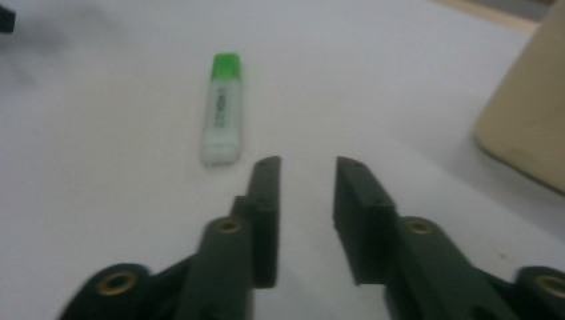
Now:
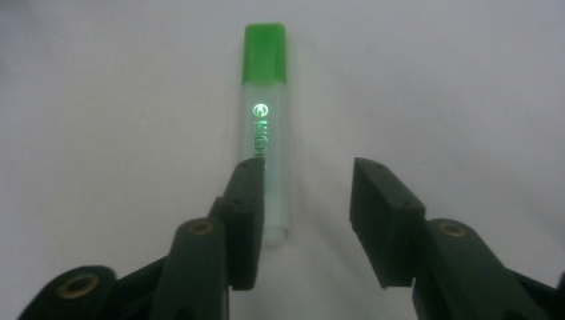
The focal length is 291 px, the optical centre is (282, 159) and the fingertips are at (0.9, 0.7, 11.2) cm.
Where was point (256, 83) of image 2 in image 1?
[219, 79]
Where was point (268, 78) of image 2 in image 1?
[227, 76]
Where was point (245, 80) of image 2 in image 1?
[212, 79]
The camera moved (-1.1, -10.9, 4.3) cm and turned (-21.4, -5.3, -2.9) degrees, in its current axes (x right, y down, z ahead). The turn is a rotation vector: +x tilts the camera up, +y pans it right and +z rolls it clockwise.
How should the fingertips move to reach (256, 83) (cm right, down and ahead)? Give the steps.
In image 1: (219, 79)
Lens distortion: small
With the camera's turn undone = (219, 79) rotated by (21.4, 5.3, 2.9) degrees = (245, -59)
Parallax in y = -59 − 83 = -142 px
Pixels from centre = -59 − 159 = -218 px
Depth = (focal length × move down − pixels from centre × move ahead) ÷ parallax = (291 × (-10.9) − (-218) × 4.3) ÷ (-142) = (-3171.9 − (-937.4)) ÷ (-142) = -2234.5 ÷ (-142) = 15.7 cm
Right of the camera = (x − centre x) × depth ÷ focal length = (256 − 282) × 15.7 ÷ 291 = -1.4 cm
Down from the camera = (y − centre y) × depth ÷ focal length = (83 − 159) × 15.7 ÷ 291 = -4.1 cm
Offset = (right, down, depth) − fingertips = (-1.4, -4.1, 15.7) − (0.9, 0.7, 11.2) = (-2.3, -4.8, 4.5) cm
Would the fingertips close on that exact spot? no
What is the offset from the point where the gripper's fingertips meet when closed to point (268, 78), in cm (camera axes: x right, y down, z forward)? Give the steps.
In image 1: (227, 76)
Lens distortion: small
With the camera's turn undone = (227, 76) rotated by (21.4, 5.3, 2.9) degrees = (254, -63)
Parallax in y = -63 − 78 = -141 px
Pixels from centre = -63 − 159 = -222 px
Depth = (focal length × move down − pixels from centre × move ahead) ÷ parallax = (291 × (-10.9) − (-222) × 4.3) ÷ (-141) = (-3171.9 − (-954.6)) ÷ (-141) = -2217.3 ÷ (-141) = 15.7 cm
Right of the camera = (x − centre x) × depth ÷ focal length = (268 − 282) × 15.7 ÷ 291 = -0.8 cm
Down from the camera = (y − centre y) × depth ÷ focal length = (78 − 159) × 15.7 ÷ 291 = -4.4 cm
Offset = (right, down, depth) − fingertips = (-0.8, -4.4, 15.7) − (0.9, 0.7, 11.2) = (-1.7, -5.1, 4.5) cm
Would the fingertips close on that exact spot? no
